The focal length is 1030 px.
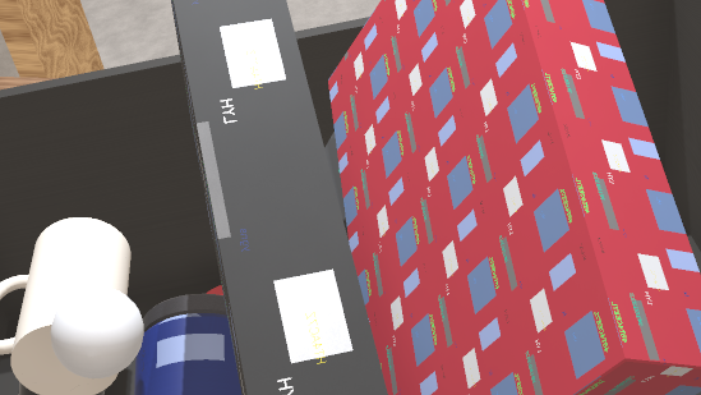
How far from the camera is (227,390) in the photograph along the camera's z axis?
2.152ft

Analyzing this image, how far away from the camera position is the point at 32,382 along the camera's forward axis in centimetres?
69.9

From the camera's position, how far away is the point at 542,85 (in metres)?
0.464

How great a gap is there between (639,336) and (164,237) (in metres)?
0.530

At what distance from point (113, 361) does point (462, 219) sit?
250 millimetres

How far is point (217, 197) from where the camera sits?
448 mm

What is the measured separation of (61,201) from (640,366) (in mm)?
549

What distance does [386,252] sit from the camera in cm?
58.0

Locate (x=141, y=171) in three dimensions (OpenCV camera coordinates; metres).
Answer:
(-0.165, -0.020, 0.812)

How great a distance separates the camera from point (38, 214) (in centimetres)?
82.6

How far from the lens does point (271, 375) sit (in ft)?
1.350

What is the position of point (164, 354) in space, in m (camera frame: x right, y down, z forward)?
(-0.120, 0.101, 0.669)

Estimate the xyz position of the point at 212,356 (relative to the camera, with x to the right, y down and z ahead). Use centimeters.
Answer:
(-8.8, 10.1, 66.5)

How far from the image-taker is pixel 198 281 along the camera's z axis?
89.1cm

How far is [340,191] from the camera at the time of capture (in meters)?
0.670
